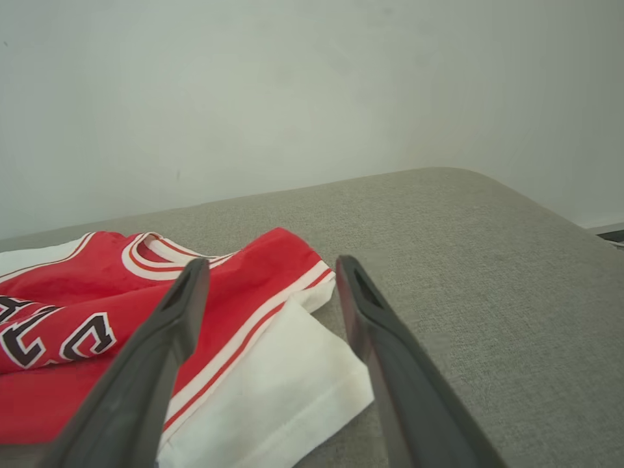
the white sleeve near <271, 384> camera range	6.4 in
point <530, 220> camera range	12.9 in
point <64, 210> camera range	21.2 in
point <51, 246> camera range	13.3 in
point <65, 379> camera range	6.6 in
